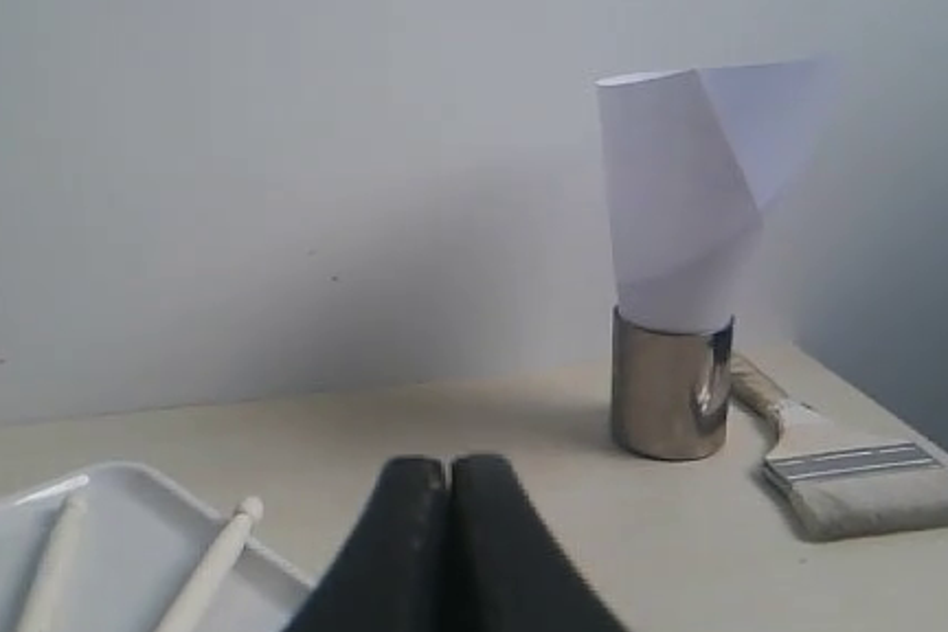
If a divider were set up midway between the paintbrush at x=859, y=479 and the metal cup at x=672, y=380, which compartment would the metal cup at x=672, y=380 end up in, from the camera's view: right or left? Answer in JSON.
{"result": "left"}

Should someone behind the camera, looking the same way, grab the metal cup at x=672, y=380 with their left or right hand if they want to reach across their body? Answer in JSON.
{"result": "left"}

